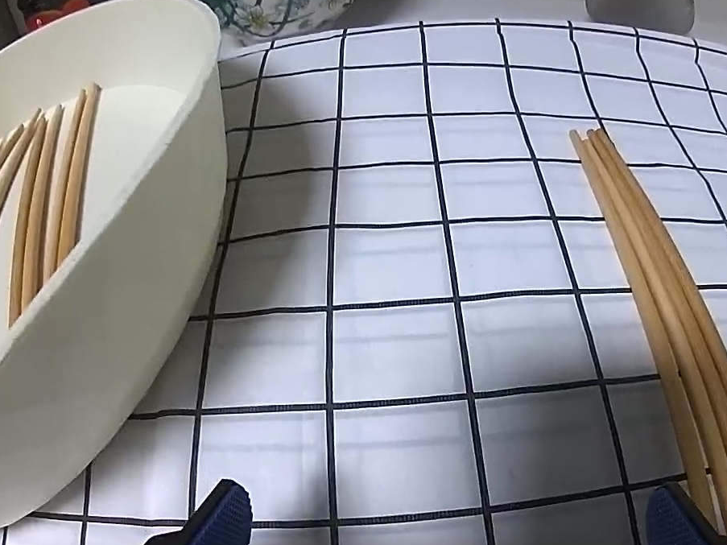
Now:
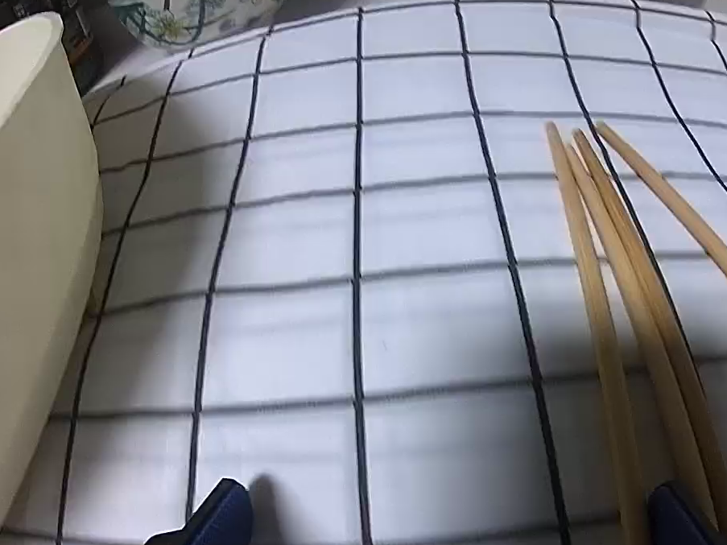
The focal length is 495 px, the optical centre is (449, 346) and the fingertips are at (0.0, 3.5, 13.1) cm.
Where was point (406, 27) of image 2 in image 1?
[460, 41]
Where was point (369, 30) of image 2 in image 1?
[430, 41]
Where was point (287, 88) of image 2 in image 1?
[368, 81]
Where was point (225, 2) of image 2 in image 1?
[308, 5]
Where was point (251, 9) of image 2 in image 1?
[326, 12]
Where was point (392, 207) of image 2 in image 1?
[458, 176]
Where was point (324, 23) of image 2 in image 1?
[393, 32]
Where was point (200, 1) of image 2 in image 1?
[288, 1]
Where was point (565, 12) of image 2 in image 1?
[582, 37]
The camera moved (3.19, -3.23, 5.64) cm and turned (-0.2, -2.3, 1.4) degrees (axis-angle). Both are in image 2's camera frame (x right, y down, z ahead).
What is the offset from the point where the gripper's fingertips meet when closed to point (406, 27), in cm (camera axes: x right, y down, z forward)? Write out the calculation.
Match in image 1: (460, 41)
Lens distortion: too large to triangulate
Depth: about 19.6 cm
Right of the camera: about -2.0 cm
Down from the camera: about -14.9 cm
From the fingertips = (right, down, depth) - fingertips = (-2.0, -14.9, 19.6) - (0.0, 3.5, 13.1) = (-2.0, -18.4, 6.5) cm
Between the fingers? no
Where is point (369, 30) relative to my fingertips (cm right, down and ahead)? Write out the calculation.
Match in image 1: (430, 41)
Lens distortion: too large to triangulate
Depth: about 19.5 cm
Right of the camera: about -3.8 cm
Down from the camera: about -14.8 cm
From the fingertips = (right, down, depth) - fingertips = (-3.8, -14.8, 19.5) - (0.0, 3.5, 13.1) = (-3.8, -18.3, 6.4) cm
Between the fingers? no
